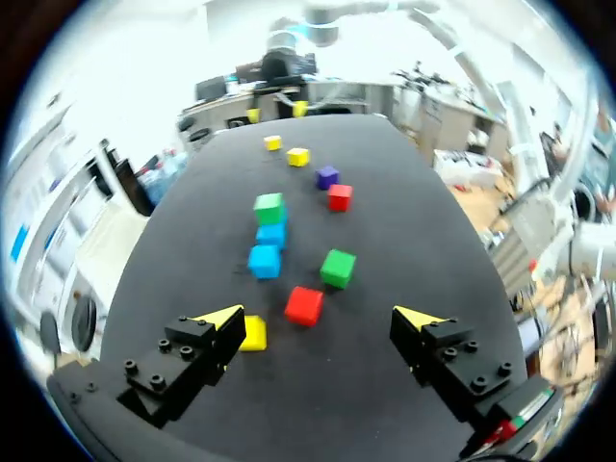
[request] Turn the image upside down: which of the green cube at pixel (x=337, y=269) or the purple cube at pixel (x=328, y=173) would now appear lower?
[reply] the purple cube
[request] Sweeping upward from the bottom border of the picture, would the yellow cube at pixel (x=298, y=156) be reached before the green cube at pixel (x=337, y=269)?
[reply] no
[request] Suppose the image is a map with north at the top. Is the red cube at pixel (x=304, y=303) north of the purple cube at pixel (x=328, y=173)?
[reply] no
